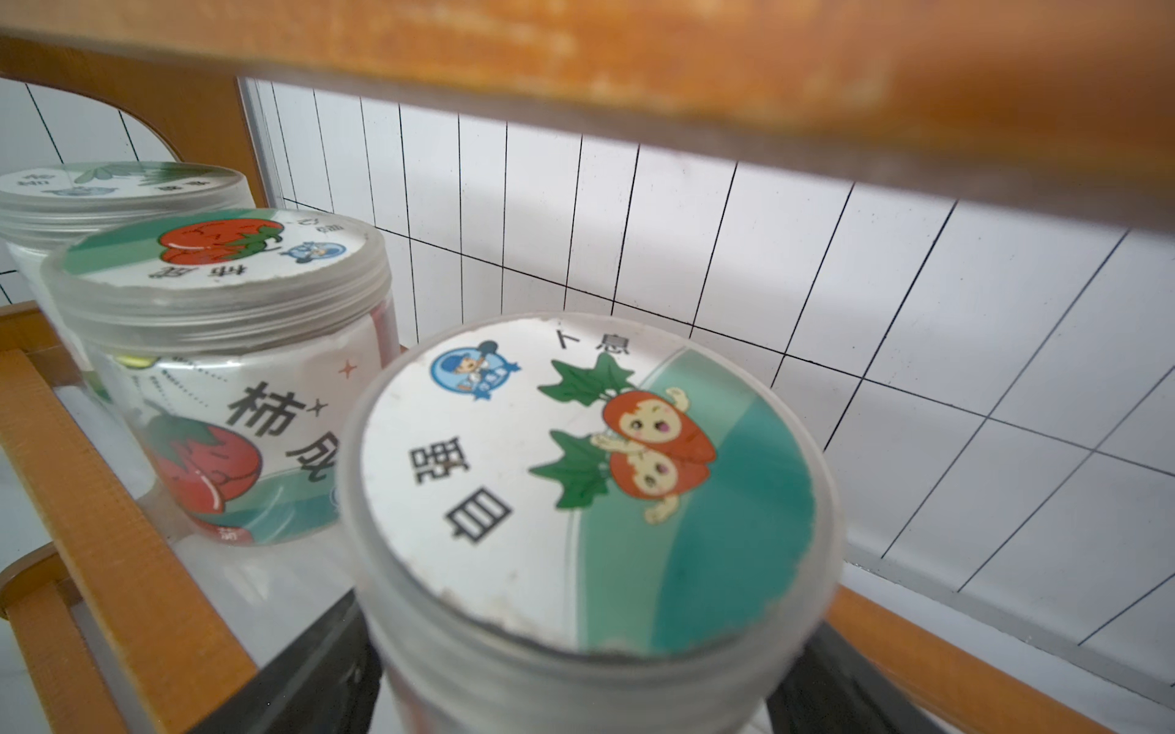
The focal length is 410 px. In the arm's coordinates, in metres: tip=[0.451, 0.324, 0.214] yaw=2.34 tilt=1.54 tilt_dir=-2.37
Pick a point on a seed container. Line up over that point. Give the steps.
Seed container: at (585, 484)
Where the gripper would land: (573, 601)
Offset right in the picture ≈ -0.003 m
Offset up in the picture ≈ -0.014 m, after correcting for the viewing angle (in raw pixels, the point is above the landing spot)
Picture right, in the arm's axes = (cos(yaw), sin(yaw)) = (cos(2.34), sin(2.34)) = (-0.696, 0.718)
Picture up, in the arm's axes = (-sin(yaw), cos(yaw)) = (-0.718, -0.696)
Move = offset right * picture right + offset up * picture up = -0.003 * (-0.696, 0.718) + (-0.014) * (-0.718, -0.696) = (0.012, 0.008) m
New position = tip + move = (0.451, 0.324) + (0.012, 0.008) = (0.463, 0.332) m
Length of the move = sqrt(0.012^2 + 0.008^2) = 0.014 m
Lined up before moving (within 0.02 m)? 0.014 < 0.02, so yes
